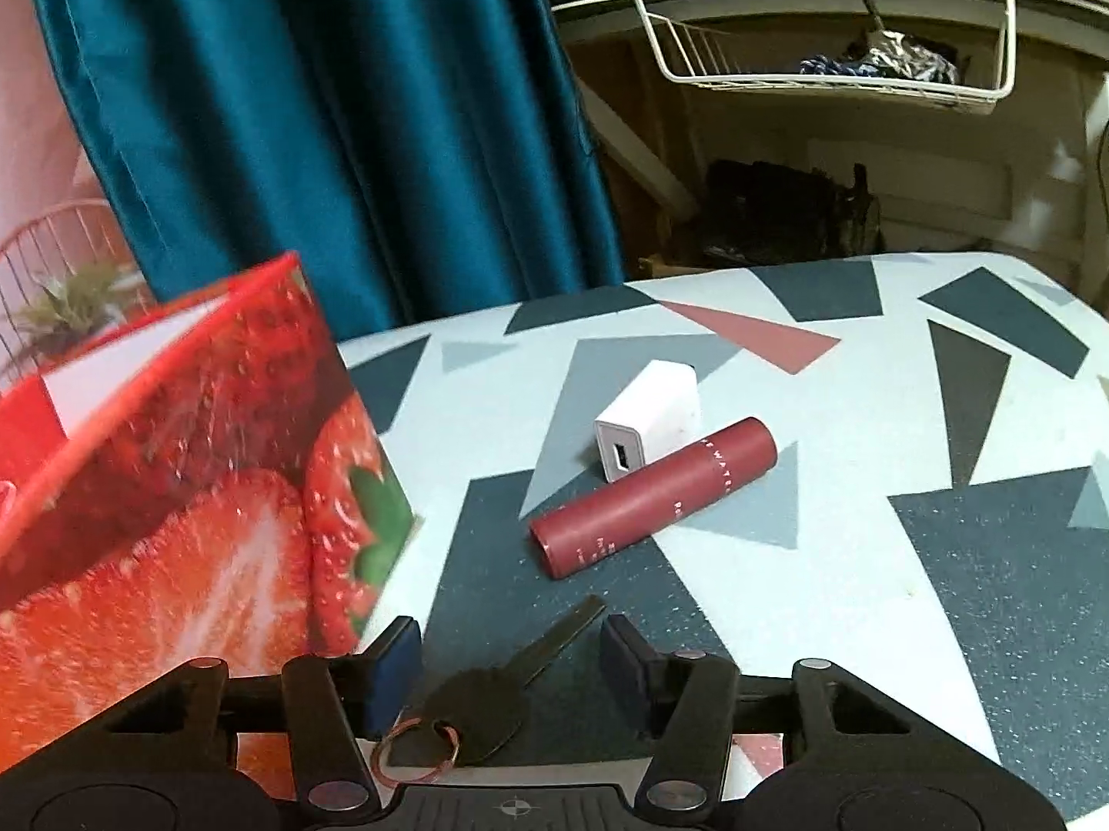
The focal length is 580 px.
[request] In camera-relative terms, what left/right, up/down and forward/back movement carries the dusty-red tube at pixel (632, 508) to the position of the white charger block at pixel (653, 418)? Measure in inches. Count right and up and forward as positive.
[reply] 0.5, 1.4, 0.5
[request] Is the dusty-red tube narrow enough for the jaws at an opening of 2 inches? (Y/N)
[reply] Y.
